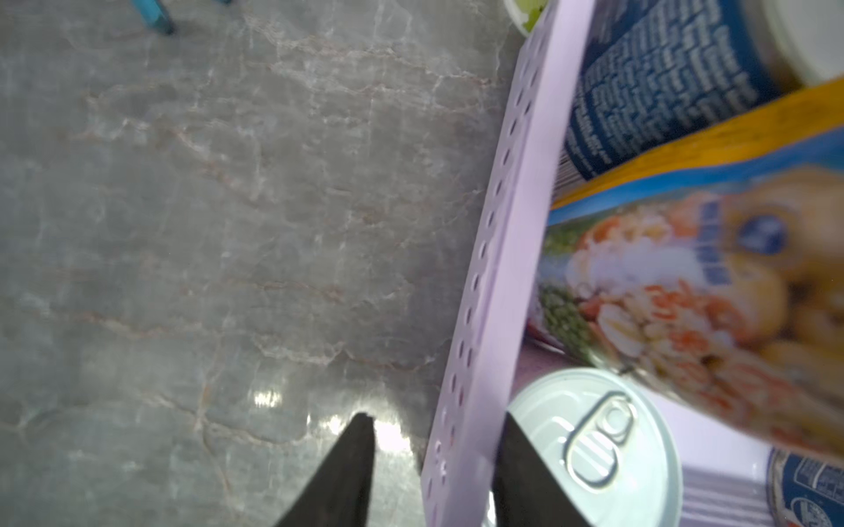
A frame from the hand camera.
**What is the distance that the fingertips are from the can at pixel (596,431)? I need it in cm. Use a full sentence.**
The can at pixel (596,431) is located 6.8 centimeters from the end effector's fingertips.

